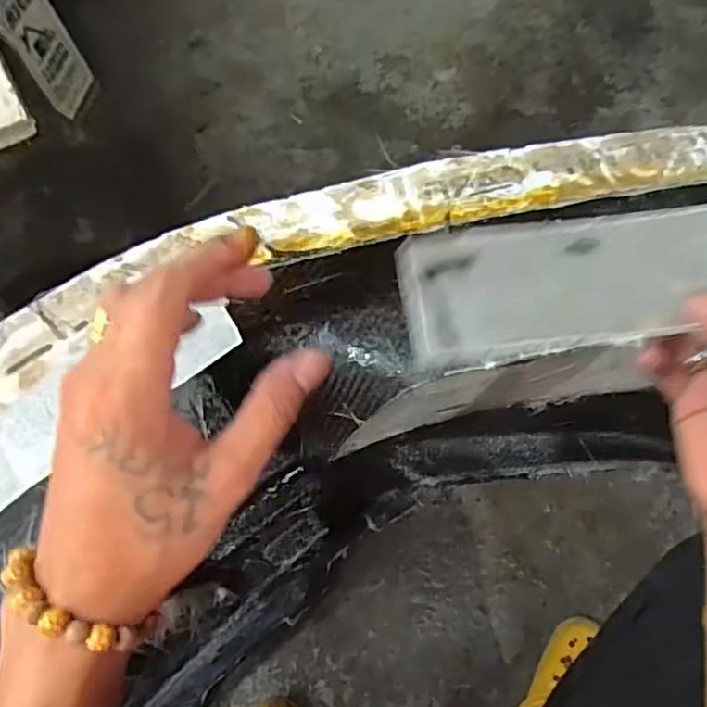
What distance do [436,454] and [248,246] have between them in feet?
1.603

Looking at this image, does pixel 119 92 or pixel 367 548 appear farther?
pixel 119 92

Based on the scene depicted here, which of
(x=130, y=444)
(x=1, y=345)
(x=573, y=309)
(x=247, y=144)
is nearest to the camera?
(x=130, y=444)

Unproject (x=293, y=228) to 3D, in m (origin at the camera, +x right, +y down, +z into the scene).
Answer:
(-0.034, -0.076, 0.403)

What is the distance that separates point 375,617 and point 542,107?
982 mm

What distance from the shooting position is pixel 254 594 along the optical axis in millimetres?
764

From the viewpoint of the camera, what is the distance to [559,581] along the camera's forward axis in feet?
2.515

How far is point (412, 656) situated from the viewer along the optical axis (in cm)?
75.2

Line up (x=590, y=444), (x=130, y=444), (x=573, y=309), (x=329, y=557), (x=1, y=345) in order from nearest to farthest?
(x=130, y=444) < (x=573, y=309) < (x=1, y=345) < (x=590, y=444) < (x=329, y=557)

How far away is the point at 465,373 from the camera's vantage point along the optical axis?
0.433 m

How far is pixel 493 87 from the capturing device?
4.018ft

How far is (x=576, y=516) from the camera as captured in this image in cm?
79.7

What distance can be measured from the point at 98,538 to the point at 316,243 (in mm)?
226

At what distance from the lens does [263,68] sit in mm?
1340

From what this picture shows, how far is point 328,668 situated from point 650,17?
1.365 metres

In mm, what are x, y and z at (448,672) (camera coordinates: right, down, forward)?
(125, 422, 737)

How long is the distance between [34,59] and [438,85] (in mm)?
718

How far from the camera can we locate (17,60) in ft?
3.898

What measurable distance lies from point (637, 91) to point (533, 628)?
3.360 ft

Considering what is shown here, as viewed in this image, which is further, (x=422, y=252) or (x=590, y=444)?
(x=590, y=444)

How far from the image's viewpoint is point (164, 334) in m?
0.241

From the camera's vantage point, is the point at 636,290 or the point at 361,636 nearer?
the point at 636,290

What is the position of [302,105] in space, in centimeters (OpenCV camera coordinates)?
(-8.4, -47.1, 126.8)
